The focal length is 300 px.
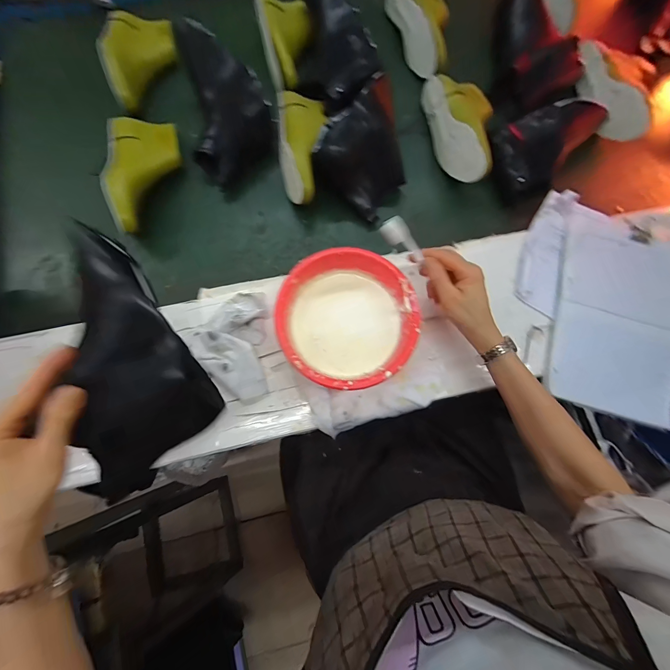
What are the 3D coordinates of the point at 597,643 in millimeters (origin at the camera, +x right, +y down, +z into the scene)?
(156, 184, 181)

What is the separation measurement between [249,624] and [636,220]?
1.504 meters

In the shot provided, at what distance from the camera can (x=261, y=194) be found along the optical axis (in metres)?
0.570

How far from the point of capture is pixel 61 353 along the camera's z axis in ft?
0.945

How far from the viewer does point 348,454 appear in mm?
502

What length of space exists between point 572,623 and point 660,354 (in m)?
0.491

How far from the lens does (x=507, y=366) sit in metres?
0.389

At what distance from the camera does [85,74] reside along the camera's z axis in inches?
24.78

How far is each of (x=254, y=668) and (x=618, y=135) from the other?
1710 millimetres

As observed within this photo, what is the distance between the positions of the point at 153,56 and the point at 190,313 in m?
0.532

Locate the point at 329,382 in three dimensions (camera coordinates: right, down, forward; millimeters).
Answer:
(-6, 61, 390)

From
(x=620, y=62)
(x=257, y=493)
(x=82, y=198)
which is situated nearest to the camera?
(x=82, y=198)

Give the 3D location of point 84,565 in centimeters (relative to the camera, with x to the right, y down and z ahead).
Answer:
(-38.3, 35.1, 46.4)

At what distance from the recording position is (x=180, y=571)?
1074 millimetres

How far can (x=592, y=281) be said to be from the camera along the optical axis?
49.4cm

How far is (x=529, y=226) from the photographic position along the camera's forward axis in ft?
1.727

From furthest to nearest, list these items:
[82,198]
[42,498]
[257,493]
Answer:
[257,493] → [82,198] → [42,498]

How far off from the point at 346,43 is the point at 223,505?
1.327m

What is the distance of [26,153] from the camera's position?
0.572m

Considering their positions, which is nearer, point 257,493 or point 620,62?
point 620,62

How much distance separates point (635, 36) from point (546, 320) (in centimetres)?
78.4

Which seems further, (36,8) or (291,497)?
(36,8)

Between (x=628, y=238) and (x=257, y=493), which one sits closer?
(x=628, y=238)
